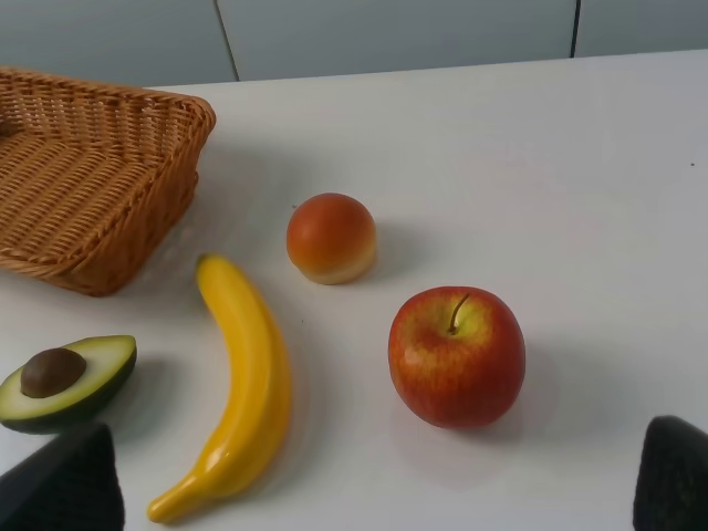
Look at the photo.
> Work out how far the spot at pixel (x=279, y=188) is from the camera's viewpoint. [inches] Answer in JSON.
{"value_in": 22.2}
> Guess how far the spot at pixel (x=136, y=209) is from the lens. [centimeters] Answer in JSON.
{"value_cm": 46.1}
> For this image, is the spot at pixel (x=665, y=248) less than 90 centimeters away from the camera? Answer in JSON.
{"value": true}
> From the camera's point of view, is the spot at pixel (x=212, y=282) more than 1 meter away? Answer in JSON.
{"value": false}
